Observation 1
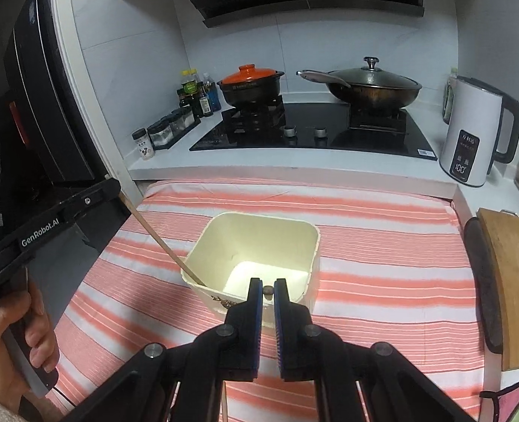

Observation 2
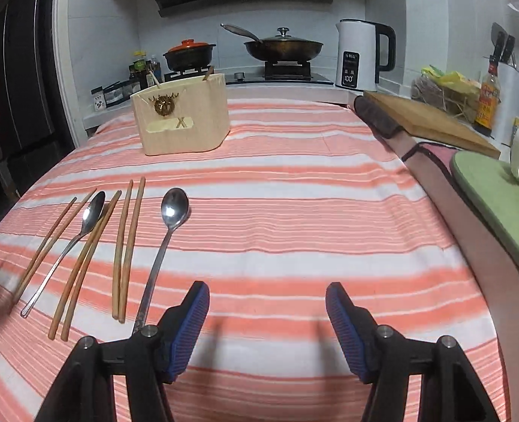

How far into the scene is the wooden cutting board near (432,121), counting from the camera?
Close to 30.5 cm.

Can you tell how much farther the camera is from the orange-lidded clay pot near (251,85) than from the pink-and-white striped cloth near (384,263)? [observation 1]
By about 30.9 cm.

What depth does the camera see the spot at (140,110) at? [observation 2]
The camera is 34.7 cm from the spot at (140,110).

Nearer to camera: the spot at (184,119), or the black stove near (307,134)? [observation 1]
The black stove near (307,134) is the nearer one.

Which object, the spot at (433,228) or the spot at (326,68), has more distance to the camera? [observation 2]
The spot at (326,68) is the farther one.

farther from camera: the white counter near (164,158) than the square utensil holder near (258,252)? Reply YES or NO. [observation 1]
YES

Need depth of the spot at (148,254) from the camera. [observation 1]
Depth: 48.8 cm.

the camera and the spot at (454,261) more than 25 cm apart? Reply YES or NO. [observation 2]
NO

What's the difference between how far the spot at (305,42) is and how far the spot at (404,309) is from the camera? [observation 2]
It's 53.9 cm deeper.

